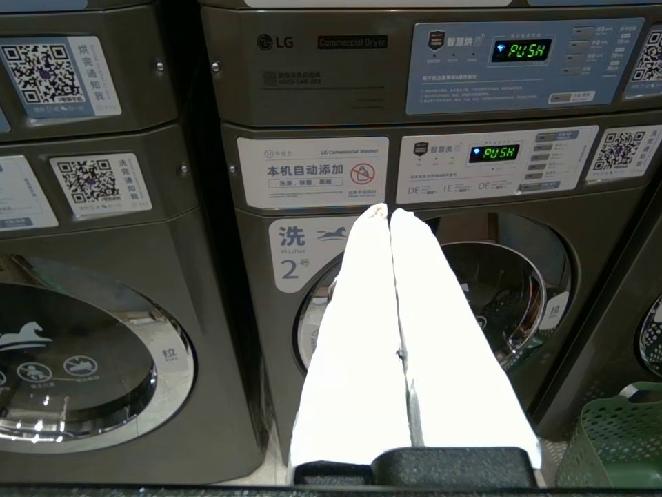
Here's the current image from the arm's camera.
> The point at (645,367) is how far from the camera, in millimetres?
973 mm
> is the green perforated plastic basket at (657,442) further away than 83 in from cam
no
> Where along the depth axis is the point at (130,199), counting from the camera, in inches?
23.4 in
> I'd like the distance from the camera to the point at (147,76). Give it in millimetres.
511 mm
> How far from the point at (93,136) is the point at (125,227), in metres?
0.134 m
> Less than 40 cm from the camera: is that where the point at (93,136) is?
no
